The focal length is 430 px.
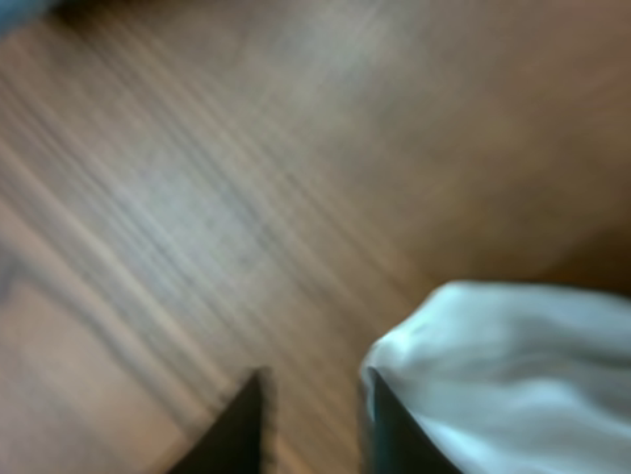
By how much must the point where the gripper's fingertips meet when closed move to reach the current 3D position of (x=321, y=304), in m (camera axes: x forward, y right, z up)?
(0.045, 0.002, 0.012)

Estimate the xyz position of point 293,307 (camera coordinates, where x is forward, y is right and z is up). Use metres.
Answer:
(0.144, -0.007, -0.024)

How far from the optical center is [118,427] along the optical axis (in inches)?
7.12

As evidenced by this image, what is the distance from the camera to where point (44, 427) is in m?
0.196

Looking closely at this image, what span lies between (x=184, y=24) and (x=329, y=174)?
67mm

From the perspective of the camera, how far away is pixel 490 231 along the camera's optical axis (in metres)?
0.120

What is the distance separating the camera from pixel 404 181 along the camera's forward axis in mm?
124

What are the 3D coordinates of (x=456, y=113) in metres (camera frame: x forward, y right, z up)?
(0.116, 0.039, 0.034)

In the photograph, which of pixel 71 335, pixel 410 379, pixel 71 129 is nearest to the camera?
pixel 410 379

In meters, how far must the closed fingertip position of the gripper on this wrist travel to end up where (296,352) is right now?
0.052

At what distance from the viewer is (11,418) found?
20.2 cm

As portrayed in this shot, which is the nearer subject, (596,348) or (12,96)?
(596,348)

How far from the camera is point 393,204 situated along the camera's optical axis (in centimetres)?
12.6

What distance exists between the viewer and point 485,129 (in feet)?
0.377

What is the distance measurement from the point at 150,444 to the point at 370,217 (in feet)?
0.441

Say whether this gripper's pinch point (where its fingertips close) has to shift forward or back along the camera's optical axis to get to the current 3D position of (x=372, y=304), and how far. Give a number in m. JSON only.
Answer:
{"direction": "forward", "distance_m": 0.040}

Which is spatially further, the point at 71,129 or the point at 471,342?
the point at 71,129

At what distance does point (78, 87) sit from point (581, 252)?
17.1cm

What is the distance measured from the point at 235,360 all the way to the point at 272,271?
0.038 meters

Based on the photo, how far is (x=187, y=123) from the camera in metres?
0.142

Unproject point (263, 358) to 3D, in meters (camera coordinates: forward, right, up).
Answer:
(0.151, -0.018, -0.043)

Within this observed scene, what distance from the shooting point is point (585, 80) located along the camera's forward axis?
0.106 m

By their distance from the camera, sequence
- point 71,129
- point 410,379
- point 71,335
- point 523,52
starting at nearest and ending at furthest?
1. point 523,52
2. point 410,379
3. point 71,129
4. point 71,335

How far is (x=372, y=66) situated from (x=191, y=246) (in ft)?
0.278

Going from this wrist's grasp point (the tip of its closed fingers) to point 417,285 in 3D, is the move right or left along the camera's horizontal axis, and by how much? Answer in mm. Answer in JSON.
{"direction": "right", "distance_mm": 31}

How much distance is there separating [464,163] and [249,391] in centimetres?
8.2

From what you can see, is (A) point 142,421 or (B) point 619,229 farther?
(A) point 142,421
